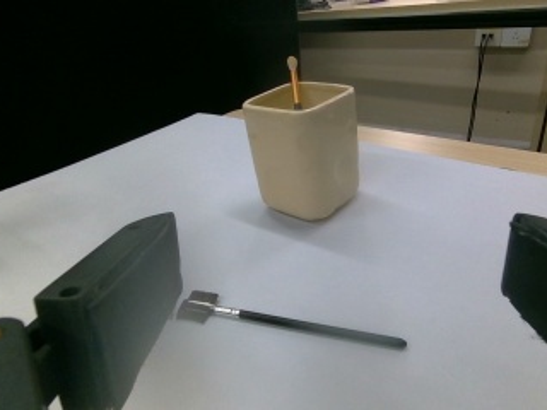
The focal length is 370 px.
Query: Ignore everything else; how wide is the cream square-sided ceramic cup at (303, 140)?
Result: About 95 mm
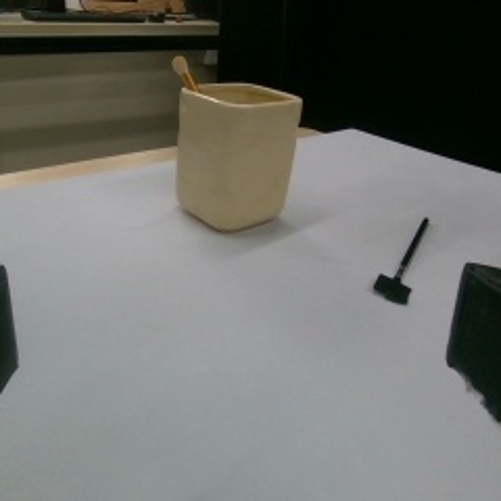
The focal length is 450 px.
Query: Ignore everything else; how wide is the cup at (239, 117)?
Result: About 98 mm
